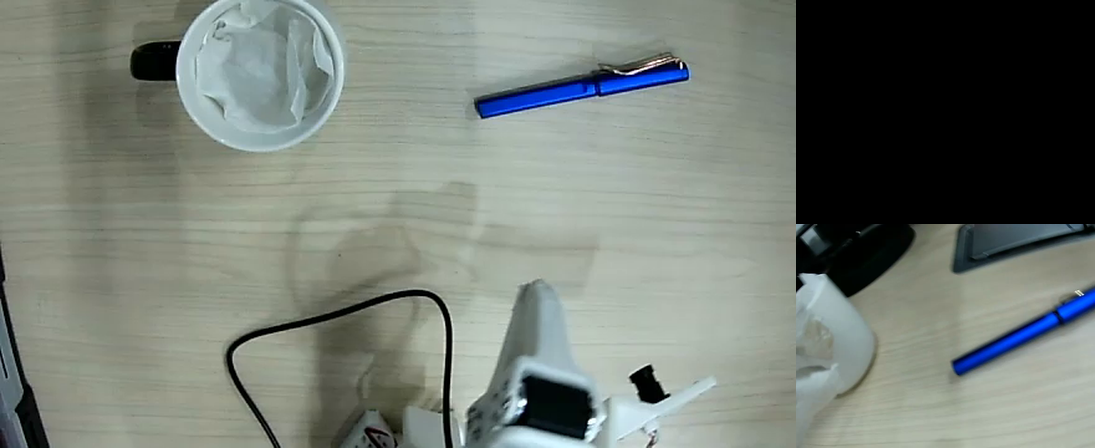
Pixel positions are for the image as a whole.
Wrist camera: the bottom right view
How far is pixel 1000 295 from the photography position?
19.9 centimetres

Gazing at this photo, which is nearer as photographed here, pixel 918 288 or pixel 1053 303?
pixel 1053 303

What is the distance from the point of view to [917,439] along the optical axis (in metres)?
0.172

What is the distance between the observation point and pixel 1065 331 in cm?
15.6

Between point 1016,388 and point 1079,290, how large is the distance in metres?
0.077

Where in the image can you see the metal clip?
(1078,293)

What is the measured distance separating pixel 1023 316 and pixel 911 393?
96 millimetres

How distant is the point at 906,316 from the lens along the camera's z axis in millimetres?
251

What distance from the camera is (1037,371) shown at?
0.497 ft

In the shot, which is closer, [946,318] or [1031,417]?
[1031,417]

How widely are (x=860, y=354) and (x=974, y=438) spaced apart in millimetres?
127

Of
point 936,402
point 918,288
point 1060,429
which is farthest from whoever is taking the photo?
point 918,288

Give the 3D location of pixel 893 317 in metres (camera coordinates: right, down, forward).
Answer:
(-0.062, -0.024, 0.263)

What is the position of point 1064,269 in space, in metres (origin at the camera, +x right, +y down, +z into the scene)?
(0.075, -0.051, 0.176)

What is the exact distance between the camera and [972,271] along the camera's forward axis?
0.228 metres

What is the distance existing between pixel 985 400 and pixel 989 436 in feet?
0.076

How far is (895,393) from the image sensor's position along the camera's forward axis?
0.208 m

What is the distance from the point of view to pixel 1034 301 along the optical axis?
180mm
